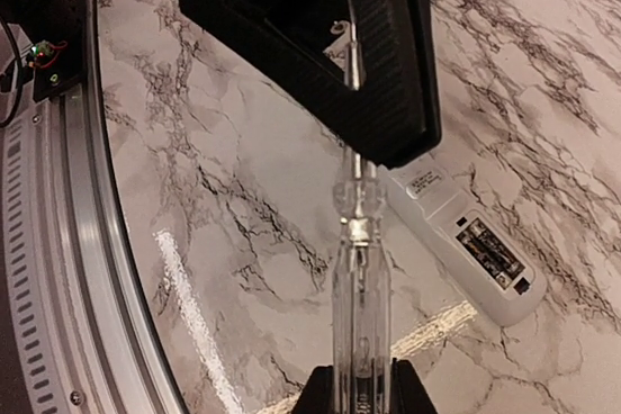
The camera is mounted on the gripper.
Centering the tool tip on the white remote control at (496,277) calls for a sideways translation of 8.6 cm right.
The remaining forward travel before the fingers are even with the white remote control is 11.1 cm.
